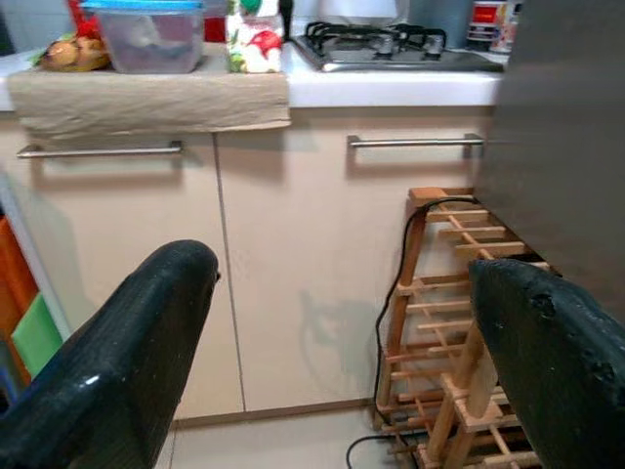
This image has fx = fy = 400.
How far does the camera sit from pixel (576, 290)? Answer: 74 millimetres
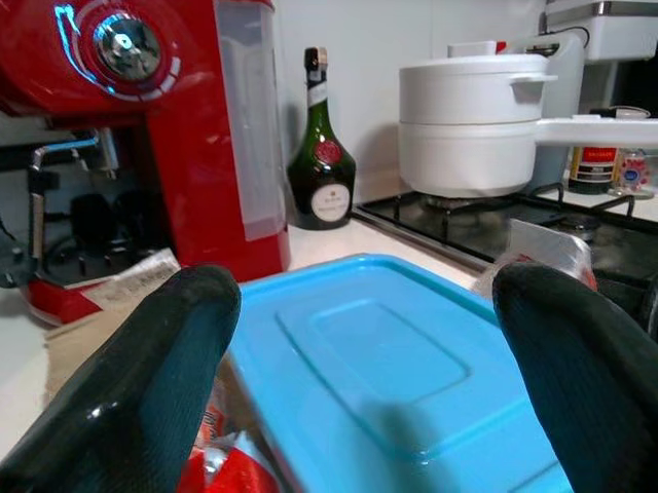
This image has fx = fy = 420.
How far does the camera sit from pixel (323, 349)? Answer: 197 millimetres
